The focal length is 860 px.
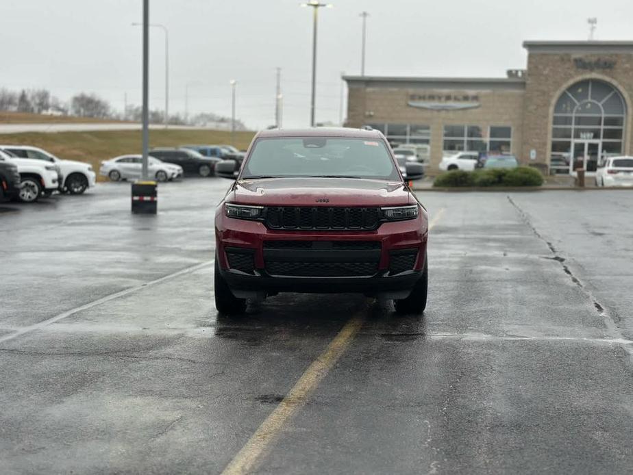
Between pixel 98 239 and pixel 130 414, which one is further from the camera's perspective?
pixel 98 239

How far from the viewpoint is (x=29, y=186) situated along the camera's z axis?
26250mm

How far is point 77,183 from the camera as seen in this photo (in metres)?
31.4

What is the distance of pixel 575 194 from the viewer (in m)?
33.8

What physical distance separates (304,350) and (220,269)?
132cm

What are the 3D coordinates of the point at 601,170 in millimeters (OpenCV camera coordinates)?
(12994, -3049, 39031)

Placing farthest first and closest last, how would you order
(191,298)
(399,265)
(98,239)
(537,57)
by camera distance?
(537,57) → (98,239) → (191,298) → (399,265)

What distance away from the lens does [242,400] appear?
541 centimetres

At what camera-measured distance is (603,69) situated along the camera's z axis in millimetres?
54719

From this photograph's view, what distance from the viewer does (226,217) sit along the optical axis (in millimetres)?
7664

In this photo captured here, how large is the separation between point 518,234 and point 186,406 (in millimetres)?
12900

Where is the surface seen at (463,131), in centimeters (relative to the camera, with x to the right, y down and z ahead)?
(995, -721, 5788)

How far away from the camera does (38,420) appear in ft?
16.4

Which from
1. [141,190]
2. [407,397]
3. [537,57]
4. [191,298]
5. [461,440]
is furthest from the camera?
[537,57]

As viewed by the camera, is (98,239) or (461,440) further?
(98,239)

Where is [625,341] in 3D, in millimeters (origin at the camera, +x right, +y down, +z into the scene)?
(2597, 879, 7195)

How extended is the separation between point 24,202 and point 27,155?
14.8ft

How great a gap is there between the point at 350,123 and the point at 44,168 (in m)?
34.0

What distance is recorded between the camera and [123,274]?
11.2 metres

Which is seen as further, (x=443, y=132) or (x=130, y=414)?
(x=443, y=132)

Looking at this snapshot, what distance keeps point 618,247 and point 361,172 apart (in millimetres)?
7668

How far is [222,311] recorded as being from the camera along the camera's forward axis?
828 centimetres

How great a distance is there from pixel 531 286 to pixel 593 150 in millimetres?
48936
